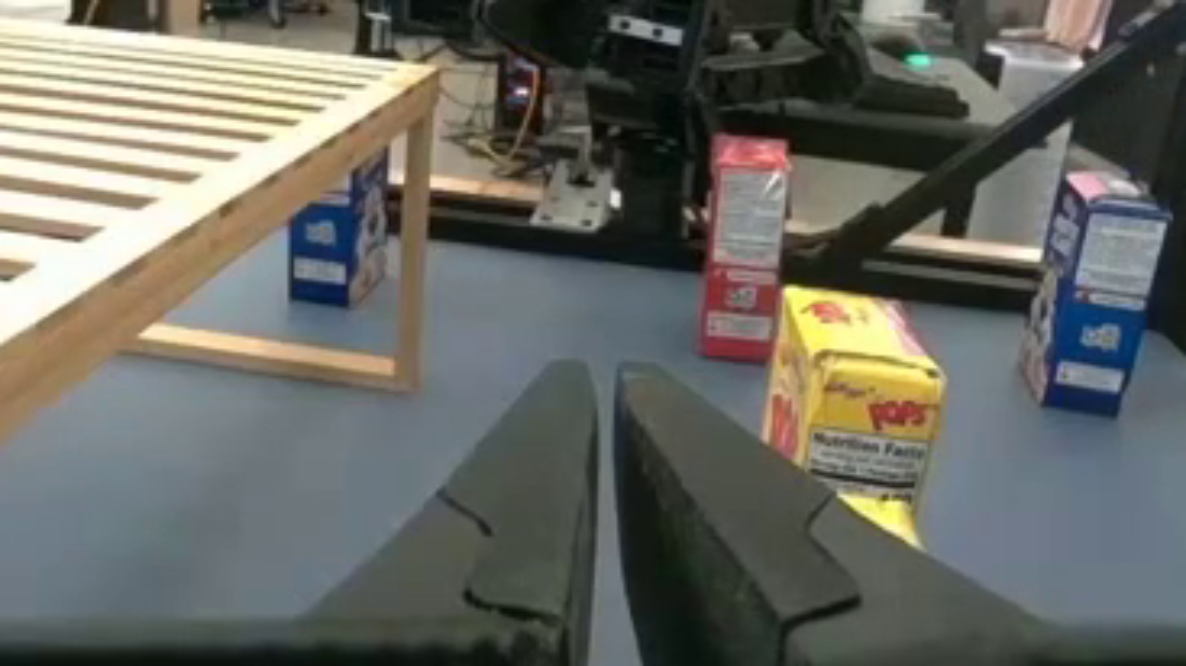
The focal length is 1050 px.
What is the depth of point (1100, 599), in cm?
42.2
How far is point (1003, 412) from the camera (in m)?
0.582
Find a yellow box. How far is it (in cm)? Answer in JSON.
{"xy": [857, 386], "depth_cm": 31.9}
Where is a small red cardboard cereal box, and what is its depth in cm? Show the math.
Pixel: (748, 160)
Edge pixels: (737, 356), (752, 140)
Size in pixels = sqrt((752 - 737)**2 + (356 - 140)**2) = 217 px
Physical size ~ 12.6 cm
Depth = focal length * physical size / size in pixels = 1050 * 12.6 / 217 = 61.0 cm
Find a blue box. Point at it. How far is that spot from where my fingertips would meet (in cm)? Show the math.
Where the fingertips would meet: at (607, 406), depth ~ 11.0 cm
Blue box: at (1087, 324), depth ~ 57.4 cm
Forward = object depth - fingertip depth = 57.4 - 11.0 = 46.4 cm
Right of the fingertips ~ 30.8 cm
Down from the fingertips ~ 3.7 cm
Distance = sqrt(forward**2 + right**2 + down**2) = sqrt(46.4**2 + 30.8**2 + 3.7**2) = 55.8 cm
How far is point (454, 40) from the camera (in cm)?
64.7
